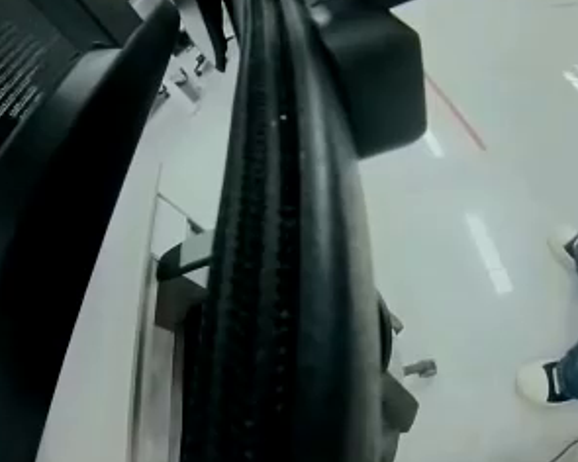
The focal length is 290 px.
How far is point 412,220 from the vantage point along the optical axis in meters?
1.24

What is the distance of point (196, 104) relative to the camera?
2872 mm

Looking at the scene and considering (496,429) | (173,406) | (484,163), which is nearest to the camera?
(496,429)

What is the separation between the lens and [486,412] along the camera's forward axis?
2.384 feet

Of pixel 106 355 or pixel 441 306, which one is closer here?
pixel 106 355

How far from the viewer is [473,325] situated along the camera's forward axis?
0.91 metres

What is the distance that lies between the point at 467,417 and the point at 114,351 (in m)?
1.01

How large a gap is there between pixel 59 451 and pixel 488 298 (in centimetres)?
136.6

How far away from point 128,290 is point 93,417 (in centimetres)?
30.3

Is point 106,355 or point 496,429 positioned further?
point 496,429

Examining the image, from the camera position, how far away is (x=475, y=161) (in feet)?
4.12

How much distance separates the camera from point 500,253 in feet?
3.30

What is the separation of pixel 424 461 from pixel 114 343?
946 mm

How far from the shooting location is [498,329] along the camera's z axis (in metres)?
0.86

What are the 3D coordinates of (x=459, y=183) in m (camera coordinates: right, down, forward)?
(0.704, -0.228, 1.236)

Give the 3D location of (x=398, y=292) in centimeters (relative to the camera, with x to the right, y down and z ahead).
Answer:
(41.2, 21.2, 108.5)

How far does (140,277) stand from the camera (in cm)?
62.3

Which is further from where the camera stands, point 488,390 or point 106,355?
point 488,390

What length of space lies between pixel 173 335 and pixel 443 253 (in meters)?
1.07

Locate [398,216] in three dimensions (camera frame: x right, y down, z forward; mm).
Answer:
(456, -73, 1273)

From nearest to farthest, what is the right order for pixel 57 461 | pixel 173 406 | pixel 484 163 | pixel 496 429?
pixel 57 461 < pixel 496 429 < pixel 173 406 < pixel 484 163

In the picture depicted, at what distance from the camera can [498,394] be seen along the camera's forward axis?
74.5cm

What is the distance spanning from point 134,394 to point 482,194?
1371mm
